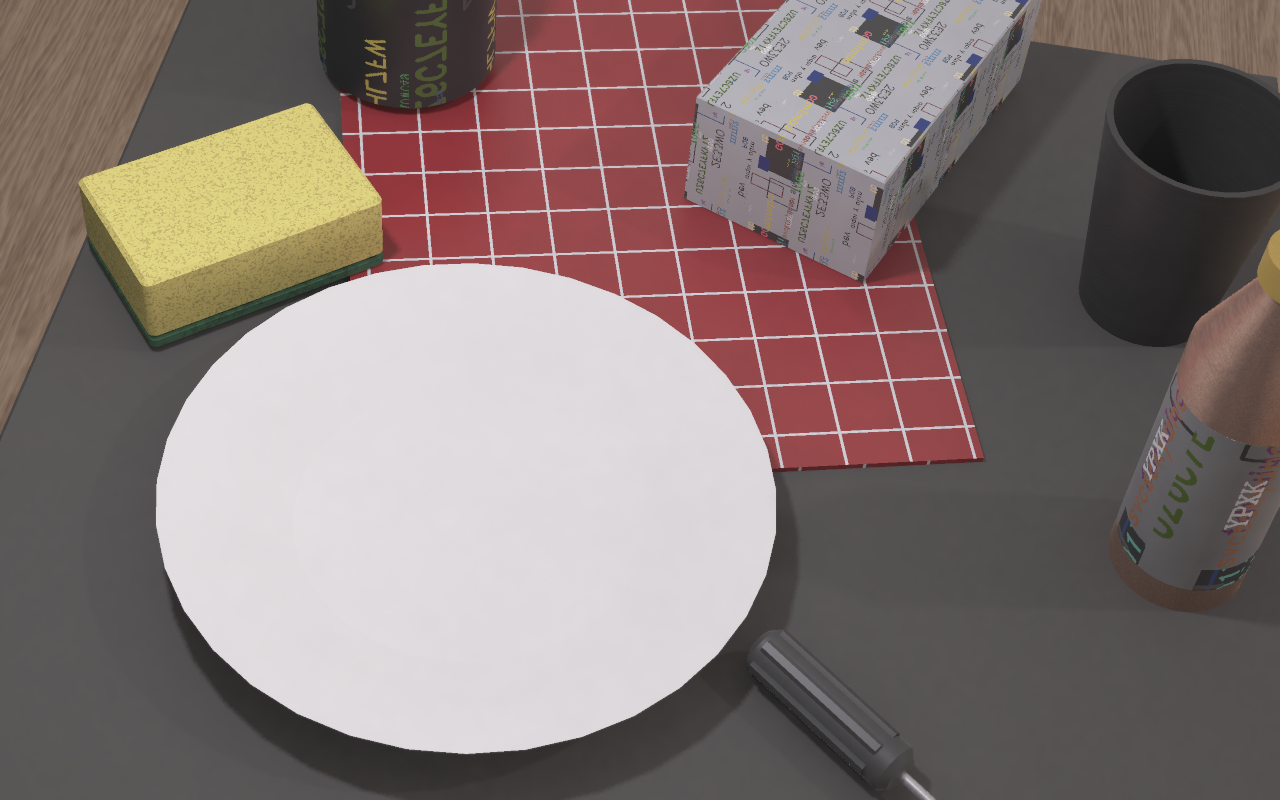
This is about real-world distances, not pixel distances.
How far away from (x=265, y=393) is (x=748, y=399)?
0.205 meters

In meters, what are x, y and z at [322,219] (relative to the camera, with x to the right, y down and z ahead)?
(-0.136, -0.077, 0.919)

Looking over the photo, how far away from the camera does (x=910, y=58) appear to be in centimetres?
98.1

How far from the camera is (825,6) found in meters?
1.001

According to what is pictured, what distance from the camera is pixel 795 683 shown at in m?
0.812

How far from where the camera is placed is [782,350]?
94.5cm

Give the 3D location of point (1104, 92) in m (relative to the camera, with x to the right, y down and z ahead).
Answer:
(0.233, -0.155, 1.079)

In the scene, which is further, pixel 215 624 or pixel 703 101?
pixel 703 101

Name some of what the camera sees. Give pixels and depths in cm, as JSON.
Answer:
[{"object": "sponge", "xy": [232, 223], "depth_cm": 91.3}, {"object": "box", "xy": [851, 118], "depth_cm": 95.1}]

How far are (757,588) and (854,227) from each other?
0.657ft

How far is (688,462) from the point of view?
88.4 cm

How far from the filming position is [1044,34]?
207.7 centimetres

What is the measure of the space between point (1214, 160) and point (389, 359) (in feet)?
1.236

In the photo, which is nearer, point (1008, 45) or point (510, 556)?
point (510, 556)

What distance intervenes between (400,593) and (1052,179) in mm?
395

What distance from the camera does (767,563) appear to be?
2.751ft

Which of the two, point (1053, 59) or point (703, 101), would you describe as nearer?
point (703, 101)

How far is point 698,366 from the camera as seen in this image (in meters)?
0.904
